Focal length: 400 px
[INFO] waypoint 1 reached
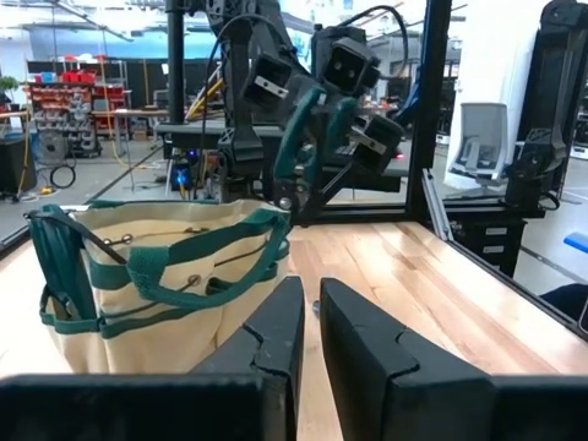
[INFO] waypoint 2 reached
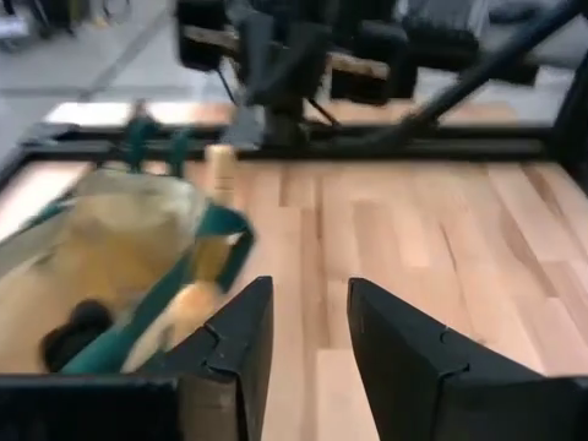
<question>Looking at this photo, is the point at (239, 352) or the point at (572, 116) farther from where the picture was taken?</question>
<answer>the point at (572, 116)</answer>
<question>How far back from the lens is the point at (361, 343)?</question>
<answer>9.3 centimeters</answer>
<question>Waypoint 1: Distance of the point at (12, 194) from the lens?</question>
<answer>309.3 centimeters</answer>
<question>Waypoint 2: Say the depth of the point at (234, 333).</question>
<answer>7.1 centimeters</answer>
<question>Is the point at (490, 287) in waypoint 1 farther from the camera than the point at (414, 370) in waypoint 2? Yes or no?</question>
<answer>yes</answer>
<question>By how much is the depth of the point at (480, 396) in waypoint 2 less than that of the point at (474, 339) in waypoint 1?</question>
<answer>35.8 centimeters</answer>
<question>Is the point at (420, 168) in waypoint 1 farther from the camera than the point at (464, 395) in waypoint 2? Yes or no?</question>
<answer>yes</answer>
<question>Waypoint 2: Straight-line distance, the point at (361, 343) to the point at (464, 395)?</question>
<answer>4.0 centimeters</answer>
